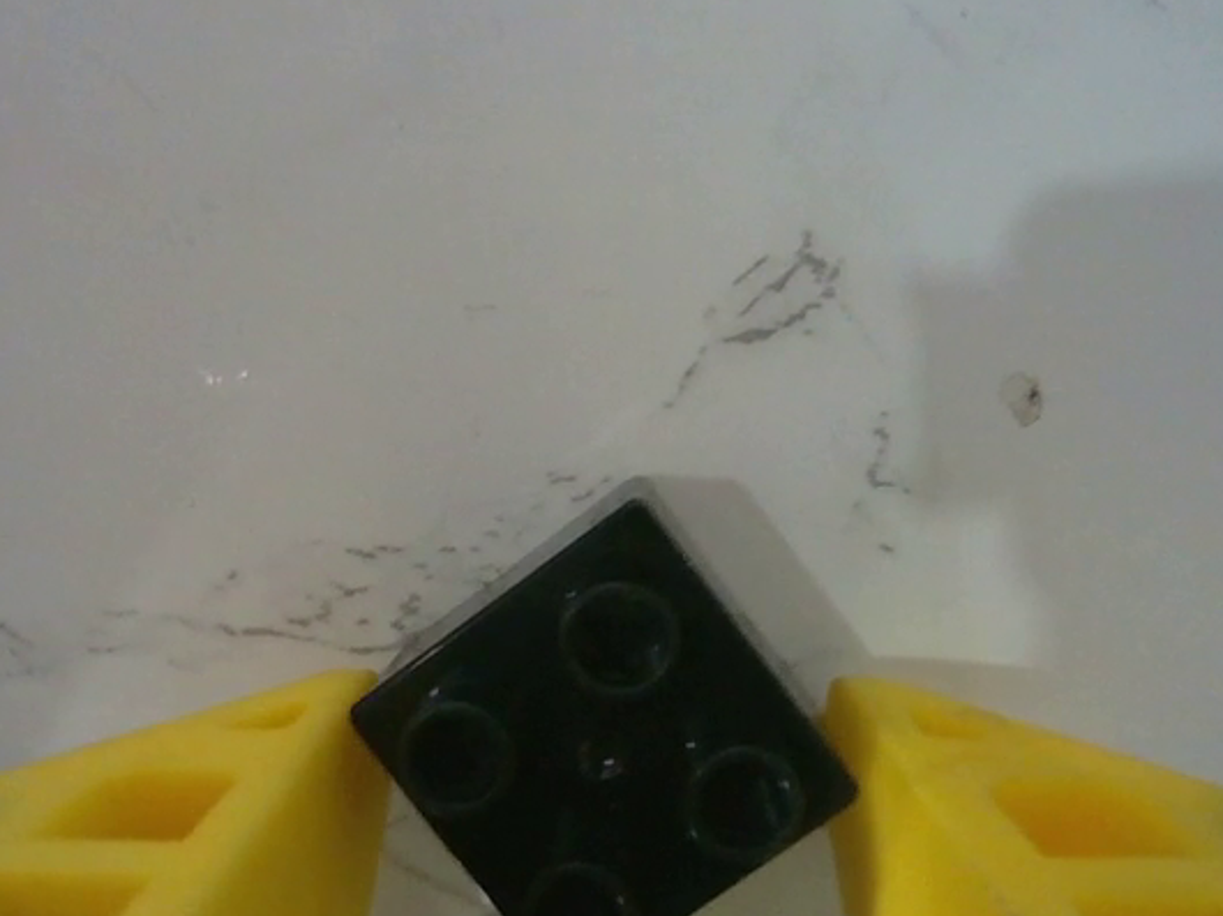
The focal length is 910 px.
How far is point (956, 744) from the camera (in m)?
0.076
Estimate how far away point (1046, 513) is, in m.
0.091
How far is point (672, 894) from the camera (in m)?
0.076
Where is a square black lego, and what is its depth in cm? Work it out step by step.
Location: (596, 737)
Opposite edges: (493, 594), (715, 895)
Apparent size = sqrt((715 - 493)**2 + (895 - 594)**2) = 374 px
Physical size ~ 3.2 cm
Depth = focal length * physical size / apparent size = 910 * 3.2 / 374 = 7.8 cm
